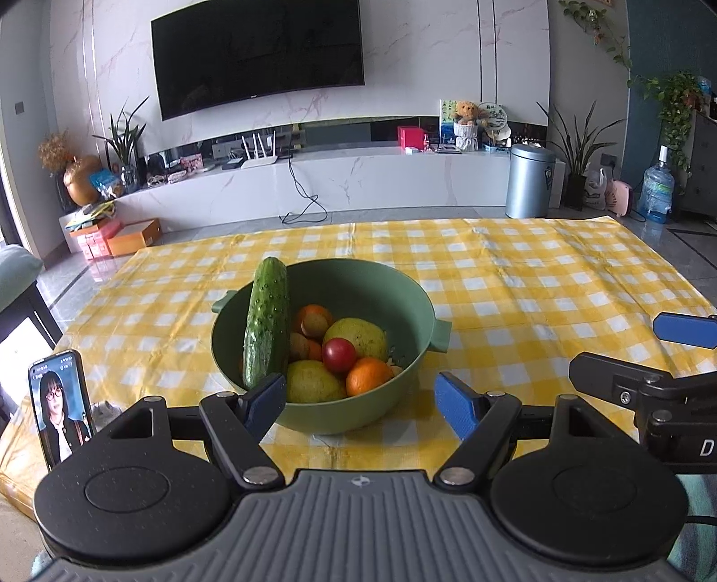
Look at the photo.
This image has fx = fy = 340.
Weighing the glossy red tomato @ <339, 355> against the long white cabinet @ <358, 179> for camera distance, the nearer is the glossy red tomato.
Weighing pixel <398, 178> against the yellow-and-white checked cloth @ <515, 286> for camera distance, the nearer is the yellow-and-white checked cloth @ <515, 286>.
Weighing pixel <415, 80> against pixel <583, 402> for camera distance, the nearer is pixel <583, 402>.
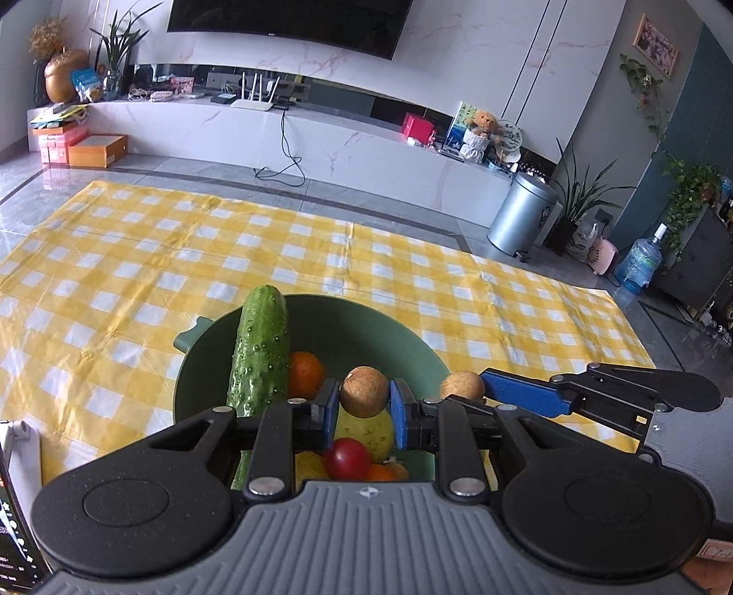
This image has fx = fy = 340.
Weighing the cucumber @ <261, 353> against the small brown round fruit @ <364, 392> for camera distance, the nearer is the small brown round fruit.
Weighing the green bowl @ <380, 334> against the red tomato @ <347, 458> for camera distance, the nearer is the red tomato.
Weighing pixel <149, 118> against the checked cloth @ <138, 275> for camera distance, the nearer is the checked cloth @ <138, 275>.
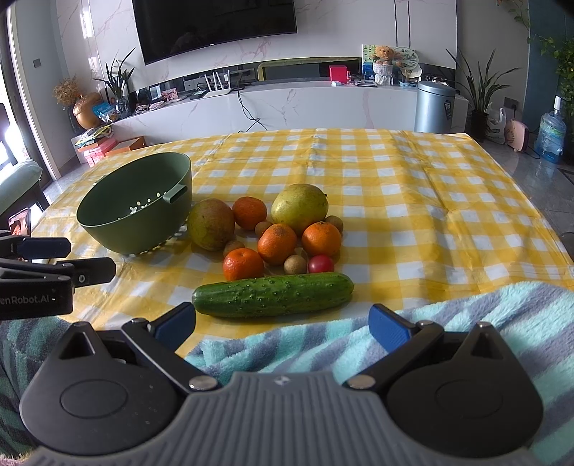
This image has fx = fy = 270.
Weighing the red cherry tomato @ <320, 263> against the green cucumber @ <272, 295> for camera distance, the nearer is the green cucumber.
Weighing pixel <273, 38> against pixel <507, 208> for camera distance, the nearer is pixel <507, 208>.
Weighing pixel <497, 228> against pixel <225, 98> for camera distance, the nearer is pixel <497, 228>.
